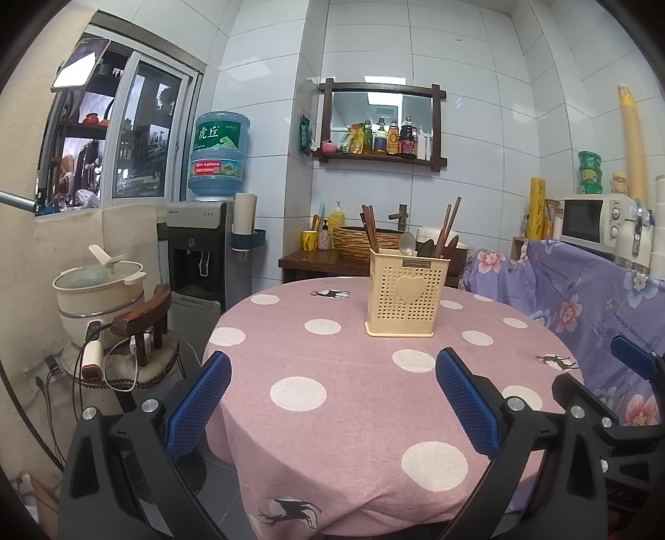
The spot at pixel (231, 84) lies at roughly 102.2 cm from the camera.
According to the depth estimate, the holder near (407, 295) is 44.5 cm from the camera.
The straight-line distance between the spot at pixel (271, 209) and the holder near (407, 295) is 90.0 cm.
